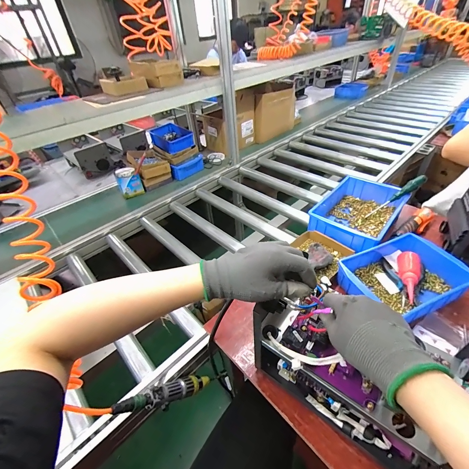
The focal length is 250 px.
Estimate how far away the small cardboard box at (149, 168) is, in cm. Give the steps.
Opposite edges: (132, 151), (156, 187)
True size ≈ 22.0 cm
Size in pixels = √((156 - 132)² + (187 - 151)²) = 43 px
Distance = focal length · true size / size in pixels = 250 · 22.0 / 43 = 127.9 cm
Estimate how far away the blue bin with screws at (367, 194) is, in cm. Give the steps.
Opposite edges: (308, 230), (410, 196)
True size ≈ 34.3 cm
Size in pixels = √((410 - 308)² + (230 - 196)²) = 108 px
Distance = focal length · true size / size in pixels = 250 · 34.3 / 108 = 79.4 cm
